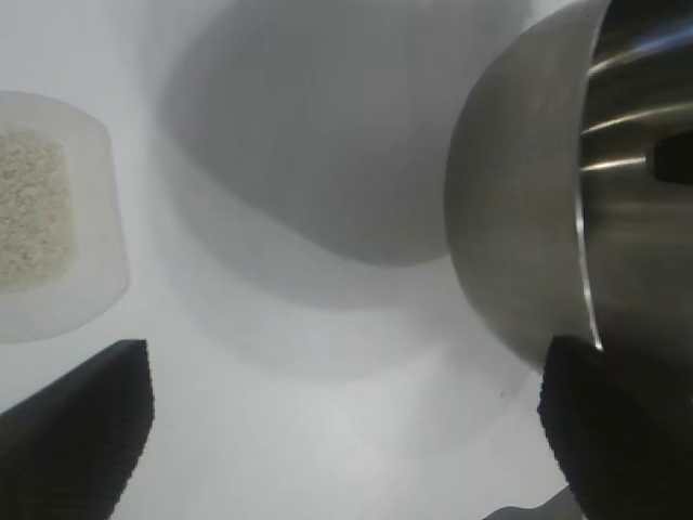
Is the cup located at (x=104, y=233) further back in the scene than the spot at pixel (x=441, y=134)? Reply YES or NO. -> NO
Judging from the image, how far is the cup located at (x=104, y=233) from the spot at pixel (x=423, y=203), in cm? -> about 17.7 centimetres
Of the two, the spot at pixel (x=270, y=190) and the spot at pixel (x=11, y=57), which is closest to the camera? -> the spot at pixel (x=11, y=57)
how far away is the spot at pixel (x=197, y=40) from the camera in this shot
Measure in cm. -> about 26.3 centimetres
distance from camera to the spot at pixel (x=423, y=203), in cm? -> about 33.6 centimetres
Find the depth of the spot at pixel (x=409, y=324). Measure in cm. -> about 35.2 centimetres
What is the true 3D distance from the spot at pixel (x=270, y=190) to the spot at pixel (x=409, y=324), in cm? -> about 12.8 centimetres
